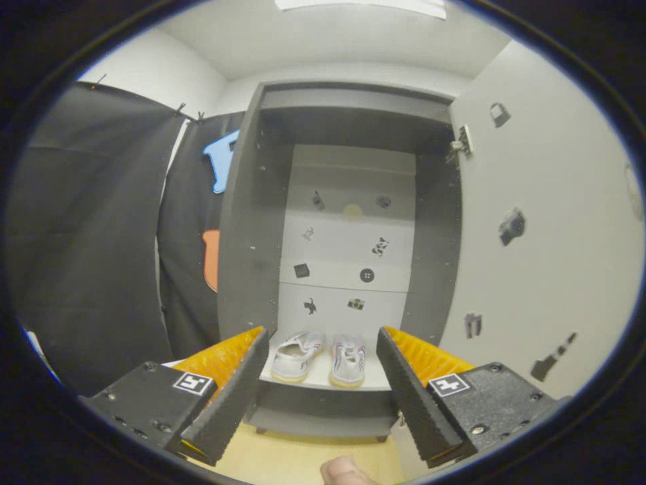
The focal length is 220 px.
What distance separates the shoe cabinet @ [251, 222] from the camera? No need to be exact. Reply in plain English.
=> The camera is 36cm from the shoe cabinet @ [251, 222].
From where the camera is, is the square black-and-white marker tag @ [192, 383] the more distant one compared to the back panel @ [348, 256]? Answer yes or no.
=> No
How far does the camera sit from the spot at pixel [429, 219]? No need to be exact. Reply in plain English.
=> That's 43cm.
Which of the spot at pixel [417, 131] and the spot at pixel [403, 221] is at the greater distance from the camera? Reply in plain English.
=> Farther: the spot at pixel [403, 221]
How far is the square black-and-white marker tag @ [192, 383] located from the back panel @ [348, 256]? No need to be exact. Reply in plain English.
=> About 50cm, straight-line.
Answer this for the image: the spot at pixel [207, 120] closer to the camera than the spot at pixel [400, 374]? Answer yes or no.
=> No
